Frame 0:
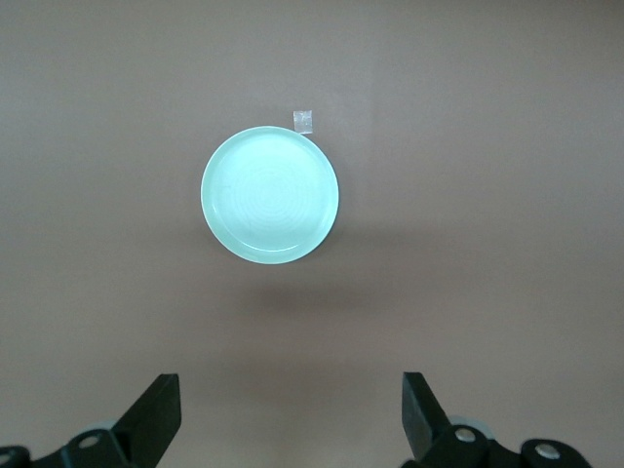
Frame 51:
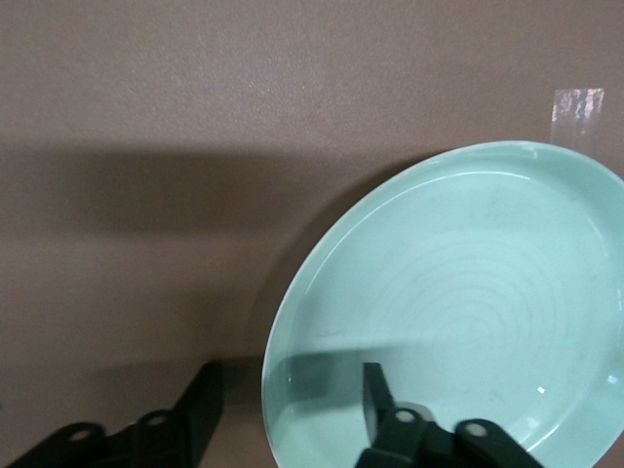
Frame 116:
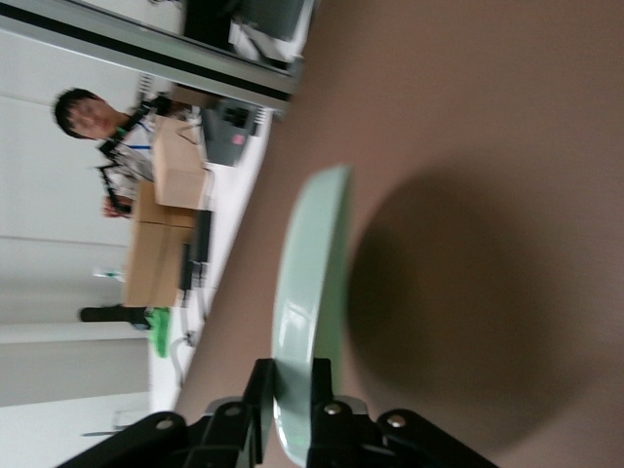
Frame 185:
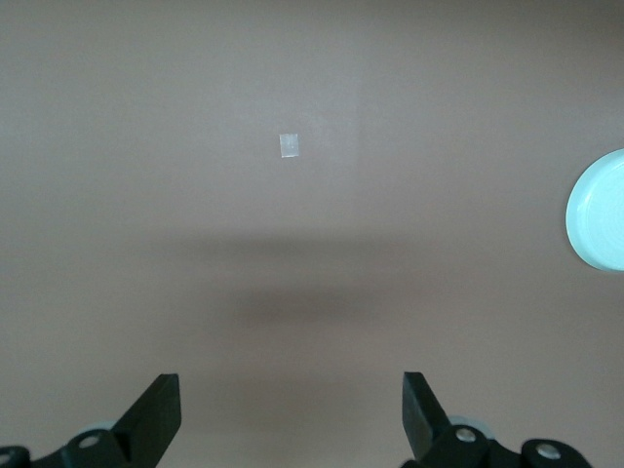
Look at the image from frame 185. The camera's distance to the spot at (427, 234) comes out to 539 millimeters.
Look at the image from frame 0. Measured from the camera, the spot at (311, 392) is 591 millimeters away.
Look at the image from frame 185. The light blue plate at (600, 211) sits 524 millimeters from the camera.
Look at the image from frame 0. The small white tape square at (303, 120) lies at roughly 504 millimeters from the camera.
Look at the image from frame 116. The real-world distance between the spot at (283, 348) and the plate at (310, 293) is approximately 26 millimeters.
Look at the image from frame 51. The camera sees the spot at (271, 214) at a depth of 141 millimeters.
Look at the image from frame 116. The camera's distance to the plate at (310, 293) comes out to 159 millimeters.
